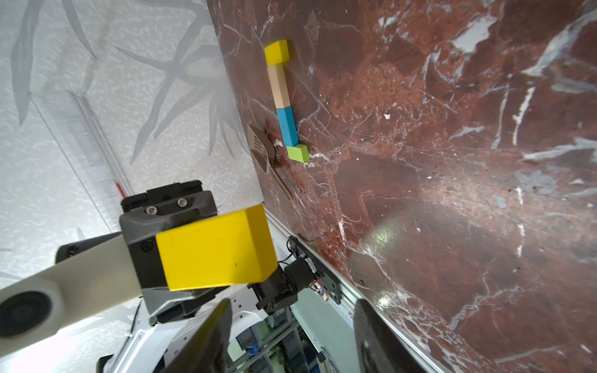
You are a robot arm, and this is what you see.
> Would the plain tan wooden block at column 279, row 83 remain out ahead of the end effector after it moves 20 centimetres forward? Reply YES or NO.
YES
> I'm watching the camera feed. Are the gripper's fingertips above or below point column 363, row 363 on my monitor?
above
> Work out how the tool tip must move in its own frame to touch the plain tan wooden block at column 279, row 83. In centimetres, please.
2.1 centimetres left, 7.7 centimetres up, 29.6 centimetres forward
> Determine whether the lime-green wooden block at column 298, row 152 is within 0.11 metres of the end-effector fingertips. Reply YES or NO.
NO
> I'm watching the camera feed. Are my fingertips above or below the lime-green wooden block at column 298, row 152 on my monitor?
below
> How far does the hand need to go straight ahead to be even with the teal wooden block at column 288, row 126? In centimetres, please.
29.3 centimetres
